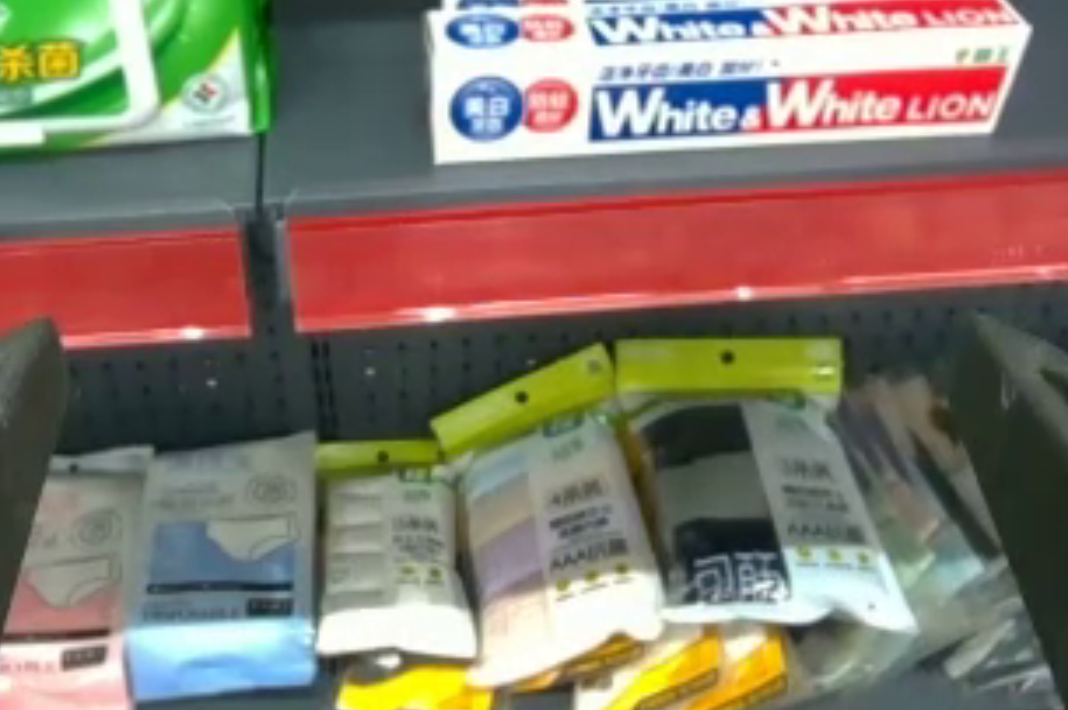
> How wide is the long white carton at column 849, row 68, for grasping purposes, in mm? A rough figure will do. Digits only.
44
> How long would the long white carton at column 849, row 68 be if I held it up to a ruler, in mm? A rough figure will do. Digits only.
200
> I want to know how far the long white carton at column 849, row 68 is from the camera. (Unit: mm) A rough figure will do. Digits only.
389
